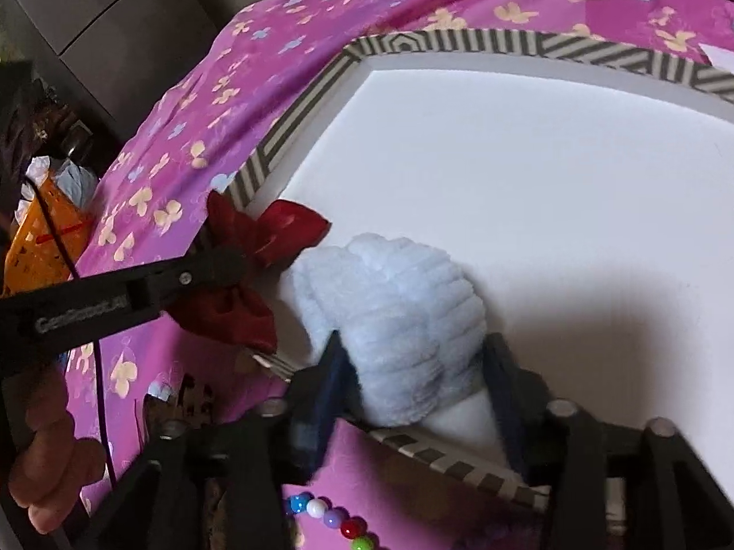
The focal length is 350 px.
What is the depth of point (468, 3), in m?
0.306
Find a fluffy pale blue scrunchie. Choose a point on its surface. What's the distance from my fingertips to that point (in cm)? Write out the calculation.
Where the fingertips would meet: pixel (415, 347), depth ≈ 12.9 cm
Fluffy pale blue scrunchie: pixel (394, 311), depth ≈ 10.7 cm
Ahead = object depth − fingertip depth = 10.7 − 12.9 = -2.2 cm
Right of the fingertips ≈ -0.6 cm
Down from the fingertips ≈ -1.8 cm
Total distance = √(ahead² + right² + down²) = √((-2.2)² + (-0.6)² + (-1.8)²) = 2.9 cm
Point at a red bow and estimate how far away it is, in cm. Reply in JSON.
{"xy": [268, 237], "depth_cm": 18.1}
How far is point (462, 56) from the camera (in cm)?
22.0
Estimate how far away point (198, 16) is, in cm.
93.4
